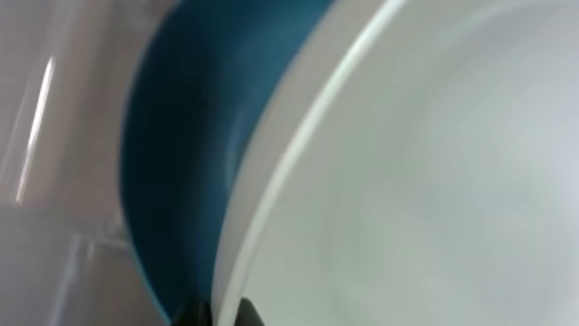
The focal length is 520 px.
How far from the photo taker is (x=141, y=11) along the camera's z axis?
25.1 cm

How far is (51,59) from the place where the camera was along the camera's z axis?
0.789 feet

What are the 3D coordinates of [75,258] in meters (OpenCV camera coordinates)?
(-0.099, 0.044, 0.231)

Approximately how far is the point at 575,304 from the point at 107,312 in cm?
18.2

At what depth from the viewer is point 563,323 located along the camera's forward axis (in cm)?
17.9

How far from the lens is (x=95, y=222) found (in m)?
0.235

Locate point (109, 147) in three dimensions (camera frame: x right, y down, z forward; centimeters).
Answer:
(-8.6, -0.7, 24.0)

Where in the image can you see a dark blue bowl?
(197, 154)

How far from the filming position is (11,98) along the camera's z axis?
23.5 cm

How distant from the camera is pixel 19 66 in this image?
9.36 inches

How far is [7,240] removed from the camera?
0.227m

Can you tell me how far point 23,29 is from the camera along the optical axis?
0.240 m
